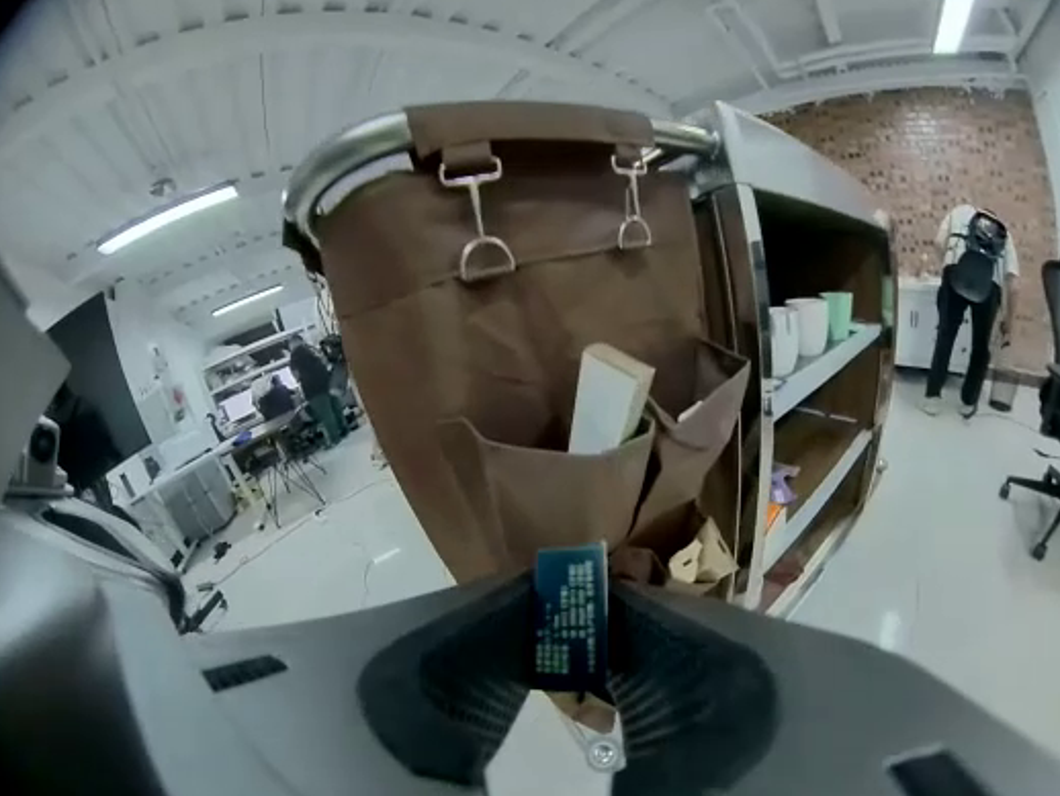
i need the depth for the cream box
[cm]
~13.9 centimeters
